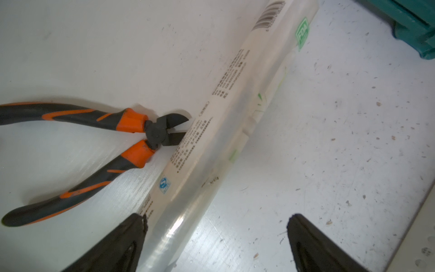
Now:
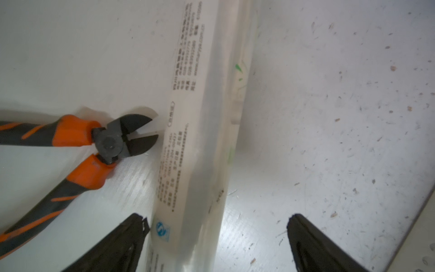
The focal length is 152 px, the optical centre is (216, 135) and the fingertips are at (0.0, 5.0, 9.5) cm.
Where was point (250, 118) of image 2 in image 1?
[262, 129]
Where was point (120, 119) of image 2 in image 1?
[166, 116]
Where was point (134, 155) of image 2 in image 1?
[169, 145]
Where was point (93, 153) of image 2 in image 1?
[143, 139]
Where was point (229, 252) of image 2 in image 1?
[235, 244]
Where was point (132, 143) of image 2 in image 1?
[172, 136]
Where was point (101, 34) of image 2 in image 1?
[159, 54]
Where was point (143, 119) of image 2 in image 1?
[182, 118]
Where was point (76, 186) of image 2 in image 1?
[127, 162]
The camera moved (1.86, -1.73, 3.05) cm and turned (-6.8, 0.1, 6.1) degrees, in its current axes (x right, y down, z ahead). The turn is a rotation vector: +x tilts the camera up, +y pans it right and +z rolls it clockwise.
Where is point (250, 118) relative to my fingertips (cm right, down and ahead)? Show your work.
Same point in image 1: (262, 129)
Lens distortion: small, but non-square pixels can throw off triangulation
Estimated depth ≈ 13.1 cm
Right of the camera = (x - centre x) × depth / focal length = (250 - 216) × 13.1 / 152 = 2.9 cm
Down from the camera = (y - centre y) × depth / focal length = (118 - 135) × 13.1 / 152 = -1.5 cm
Offset = (right, down, depth) - fingertips = (2.9, -1.5, 13.1) - (0.0, 5.0, 9.5) = (2.9, -6.5, 3.6) cm
Between the fingers? no
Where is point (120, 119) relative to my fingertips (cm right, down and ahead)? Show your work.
Same point in image 1: (166, 116)
Lens distortion: small
With the camera's turn undone = (166, 116) rotated by (6.8, -0.1, -6.1) degrees = (162, 103)
Shift in x = 162 - 120 = 42 px
Pixels from centre = 162 - 216 = -54 px
Depth = (focal length × move right - pixels from centre × move ahead) / shift = (152 × 1.86 - (-54) × 3.05) / 42 = (282.72 - (-164.7)) / 42 = 447.42 / 42 = 10.7 cm
Right of the camera = (x - centre x) × depth / focal length = (120 - 216) × 10.7 / 152 = -6.8 cm
Down from the camera = (y - centre y) × depth / focal length = (119 - 135) × 10.7 / 152 = -1.1 cm
Offset = (right, down, depth) - fingertips = (-6.8, -1.1, 10.7) - (0.0, 5.0, 9.5) = (-6.8, -6.1, 1.2) cm
Between the fingers? no
